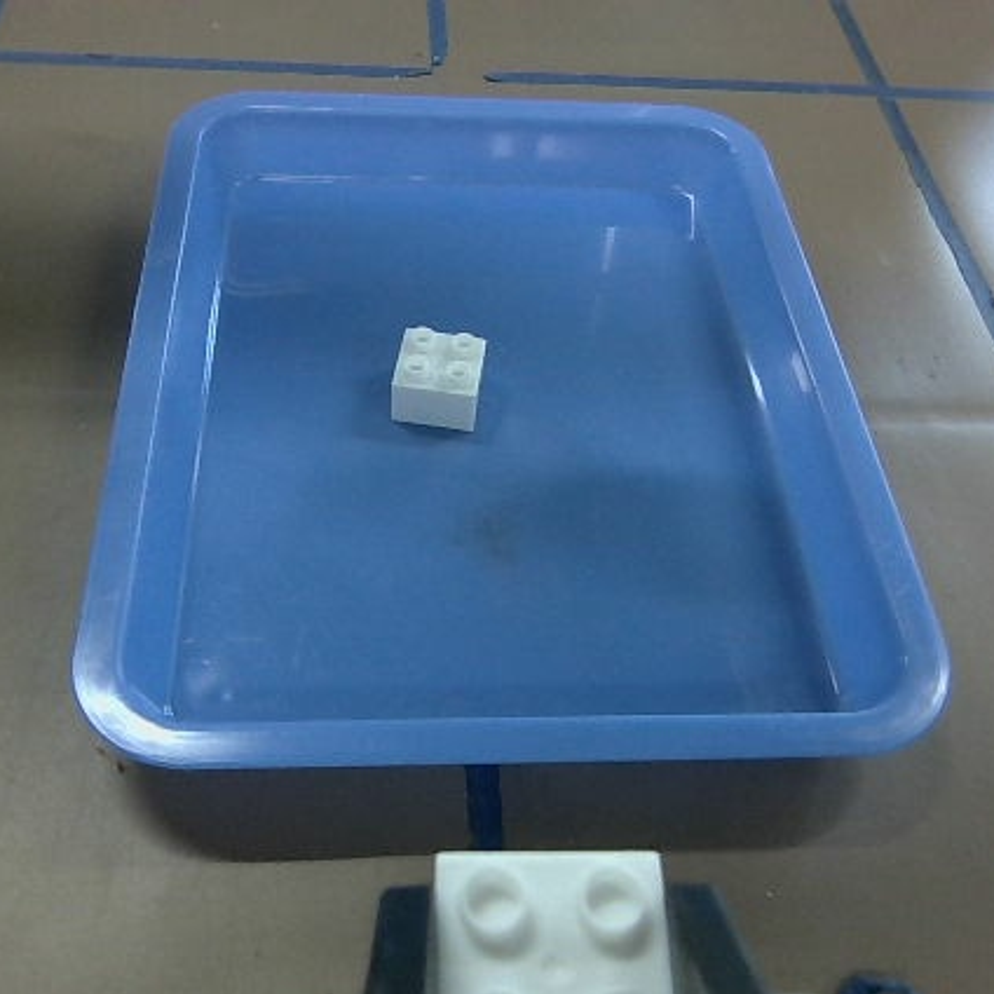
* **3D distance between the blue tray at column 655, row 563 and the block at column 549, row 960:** 26 centimeters
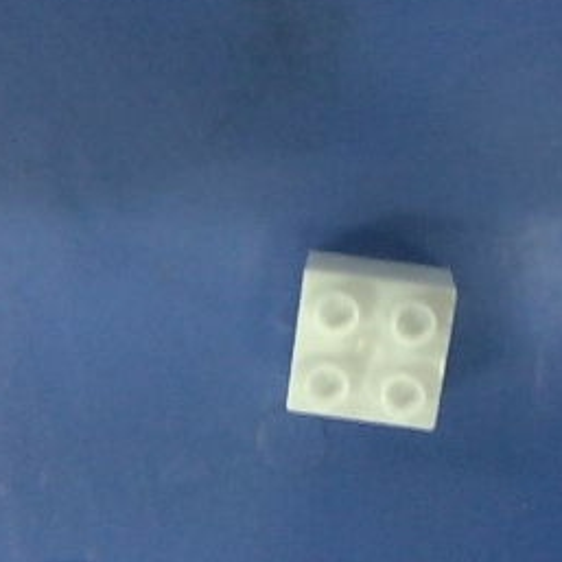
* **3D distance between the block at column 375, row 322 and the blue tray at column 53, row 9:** 12 centimeters
